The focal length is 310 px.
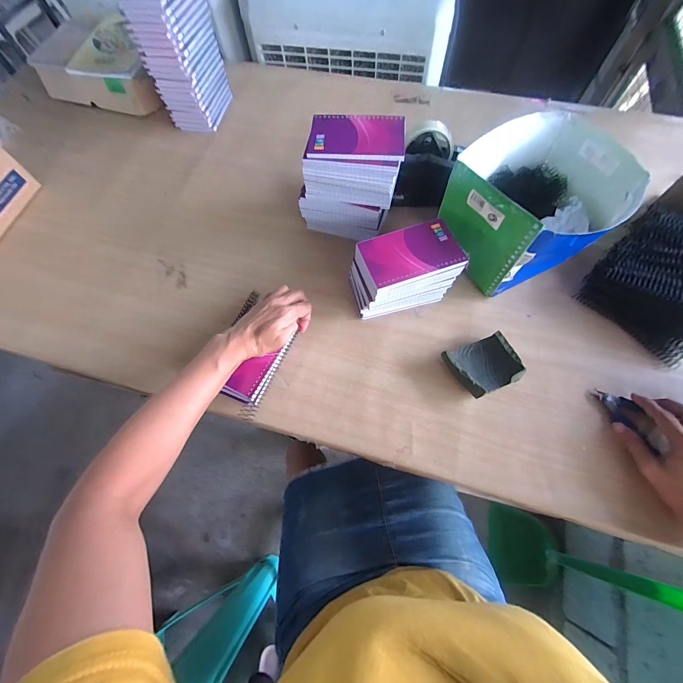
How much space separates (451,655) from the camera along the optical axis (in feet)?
0.65

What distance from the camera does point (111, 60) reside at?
71.6 cm

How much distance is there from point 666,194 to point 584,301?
26.8 cm

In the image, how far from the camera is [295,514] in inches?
23.61

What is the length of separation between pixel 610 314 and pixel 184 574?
1.50 m

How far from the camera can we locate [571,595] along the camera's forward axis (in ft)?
3.23

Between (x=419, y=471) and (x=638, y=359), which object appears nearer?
(x=419, y=471)

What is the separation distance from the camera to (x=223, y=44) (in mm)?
839

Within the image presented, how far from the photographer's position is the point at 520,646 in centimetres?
20.5

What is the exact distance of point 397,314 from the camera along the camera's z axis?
50.4cm

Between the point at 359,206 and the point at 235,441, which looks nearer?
the point at 359,206

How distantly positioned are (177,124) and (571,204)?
0.82 metres

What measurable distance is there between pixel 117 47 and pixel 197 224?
1.778 ft

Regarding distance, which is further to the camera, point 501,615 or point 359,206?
point 359,206

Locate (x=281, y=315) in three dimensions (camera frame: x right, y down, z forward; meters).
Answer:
(-0.082, -0.035, 0.423)

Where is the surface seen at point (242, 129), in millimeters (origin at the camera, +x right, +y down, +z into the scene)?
(-228, -486, 715)

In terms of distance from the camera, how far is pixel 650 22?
1.34 m

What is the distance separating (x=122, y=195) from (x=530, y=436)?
2.803 feet

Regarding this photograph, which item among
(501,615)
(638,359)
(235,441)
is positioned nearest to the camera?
(501,615)

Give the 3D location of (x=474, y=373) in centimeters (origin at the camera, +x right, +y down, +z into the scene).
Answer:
(18.5, 4.4, 43.4)

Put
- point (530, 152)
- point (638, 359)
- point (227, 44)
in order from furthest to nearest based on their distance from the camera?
point (227, 44)
point (530, 152)
point (638, 359)

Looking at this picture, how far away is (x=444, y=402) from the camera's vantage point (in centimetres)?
43.8

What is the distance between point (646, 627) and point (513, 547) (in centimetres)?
40.9
